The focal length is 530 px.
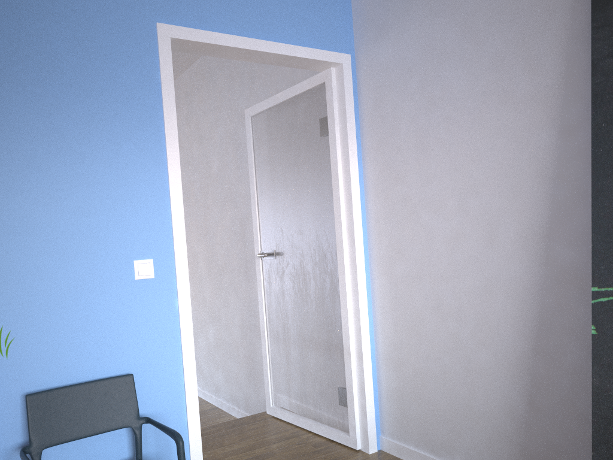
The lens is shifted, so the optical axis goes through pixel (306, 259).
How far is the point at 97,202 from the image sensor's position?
212 cm

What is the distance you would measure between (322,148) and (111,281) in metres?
1.38

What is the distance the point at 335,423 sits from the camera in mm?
3037

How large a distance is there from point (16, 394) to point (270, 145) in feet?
6.70

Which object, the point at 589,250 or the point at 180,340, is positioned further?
the point at 180,340

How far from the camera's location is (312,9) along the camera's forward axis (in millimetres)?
2692

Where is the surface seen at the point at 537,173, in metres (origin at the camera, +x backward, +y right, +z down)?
(-1.98, 0.87, -0.32)

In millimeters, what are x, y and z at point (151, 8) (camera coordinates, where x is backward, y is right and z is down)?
(-2251, -660, -1066)

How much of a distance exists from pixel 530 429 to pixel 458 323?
1.69 ft

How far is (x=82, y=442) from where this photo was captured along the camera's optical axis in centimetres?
208

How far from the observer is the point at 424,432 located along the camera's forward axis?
2602 millimetres

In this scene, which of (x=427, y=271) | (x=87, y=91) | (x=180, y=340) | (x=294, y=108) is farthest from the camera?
(x=294, y=108)

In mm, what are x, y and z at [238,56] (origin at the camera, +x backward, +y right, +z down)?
(-2561, -328, -981)

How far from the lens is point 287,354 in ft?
11.1

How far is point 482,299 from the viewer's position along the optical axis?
88.4 inches

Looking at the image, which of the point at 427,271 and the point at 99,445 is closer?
the point at 99,445

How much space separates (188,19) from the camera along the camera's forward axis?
234 centimetres

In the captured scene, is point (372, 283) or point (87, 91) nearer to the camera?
point (87, 91)

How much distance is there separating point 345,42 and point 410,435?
2061 mm

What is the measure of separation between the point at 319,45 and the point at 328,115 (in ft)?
1.17

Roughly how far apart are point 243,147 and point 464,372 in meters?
2.46

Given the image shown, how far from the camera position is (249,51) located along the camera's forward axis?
2.52 m

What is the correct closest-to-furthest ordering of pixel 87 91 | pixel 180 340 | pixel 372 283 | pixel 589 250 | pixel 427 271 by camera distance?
1. pixel 589 250
2. pixel 87 91
3. pixel 180 340
4. pixel 427 271
5. pixel 372 283
